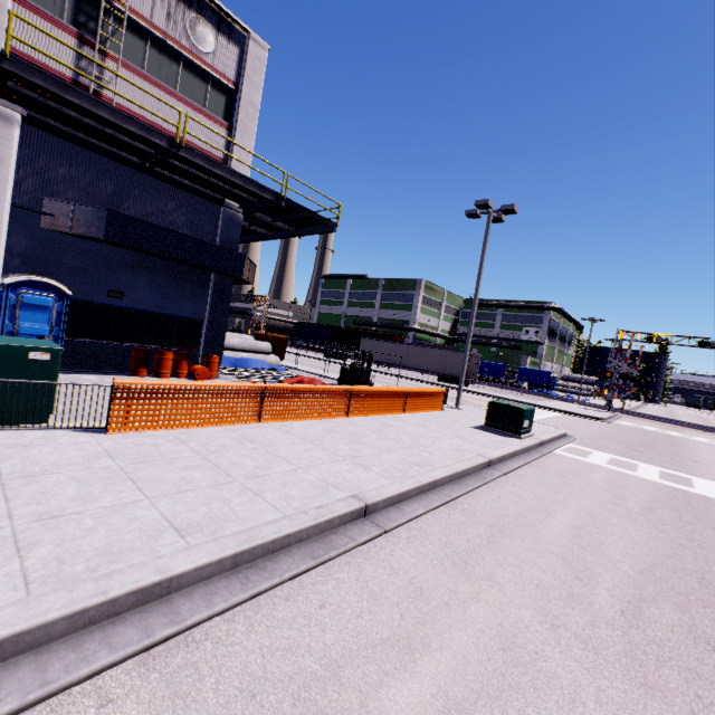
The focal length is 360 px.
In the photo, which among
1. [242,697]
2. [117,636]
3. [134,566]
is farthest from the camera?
[134,566]

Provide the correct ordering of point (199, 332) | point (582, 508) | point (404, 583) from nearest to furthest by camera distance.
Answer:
point (404, 583), point (582, 508), point (199, 332)

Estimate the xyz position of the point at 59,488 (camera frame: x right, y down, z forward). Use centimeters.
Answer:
(-370, 163, 444)

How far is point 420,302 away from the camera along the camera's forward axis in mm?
59531

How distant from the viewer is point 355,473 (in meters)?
6.66

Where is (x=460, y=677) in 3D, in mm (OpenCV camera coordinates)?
(869, 2693, 3008)

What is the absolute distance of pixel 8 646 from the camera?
8.09 feet

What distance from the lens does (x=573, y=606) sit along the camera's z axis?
4.20 metres

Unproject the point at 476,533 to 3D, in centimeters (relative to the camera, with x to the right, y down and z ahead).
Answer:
(187, 277, 562)

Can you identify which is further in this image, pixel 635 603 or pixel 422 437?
pixel 422 437

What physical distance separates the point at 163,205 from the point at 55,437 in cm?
1116

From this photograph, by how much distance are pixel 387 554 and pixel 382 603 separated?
0.92 metres

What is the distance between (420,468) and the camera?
7539mm

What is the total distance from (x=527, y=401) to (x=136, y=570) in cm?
3113

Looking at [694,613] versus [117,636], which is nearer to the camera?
[117,636]

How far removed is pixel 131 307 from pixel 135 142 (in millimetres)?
5719

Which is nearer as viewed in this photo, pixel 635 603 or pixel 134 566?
pixel 134 566

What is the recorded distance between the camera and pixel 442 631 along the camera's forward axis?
3.48 meters

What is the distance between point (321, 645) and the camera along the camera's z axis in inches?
122

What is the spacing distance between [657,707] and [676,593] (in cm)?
253

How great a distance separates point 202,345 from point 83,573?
45.0 feet

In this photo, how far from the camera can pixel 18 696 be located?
7.45 feet

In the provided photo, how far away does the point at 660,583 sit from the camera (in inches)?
197
